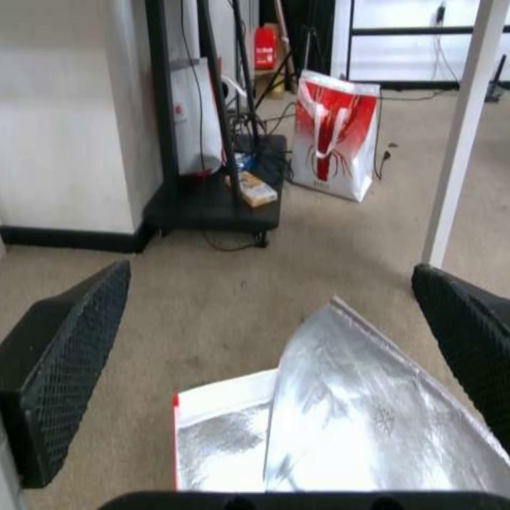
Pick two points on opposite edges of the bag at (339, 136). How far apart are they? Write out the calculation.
Physical size ≈ 28.7 cm
Edge pixels: (295, 132), (375, 140)
Size in the image = √((375 - 295)² + (140 - 132)²) = 80 px
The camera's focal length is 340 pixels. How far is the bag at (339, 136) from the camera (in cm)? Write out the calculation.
Depth = focal length · physical size / size in the image = 340 · 28.7 / 80 = 122.0 cm
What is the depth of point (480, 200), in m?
1.238
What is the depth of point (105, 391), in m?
0.678
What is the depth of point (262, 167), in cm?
126.2
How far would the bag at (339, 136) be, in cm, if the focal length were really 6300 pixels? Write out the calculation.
Depth = focal length · physical size / size in the image = 6300 · 28.7 / 80 = 2260.1 cm
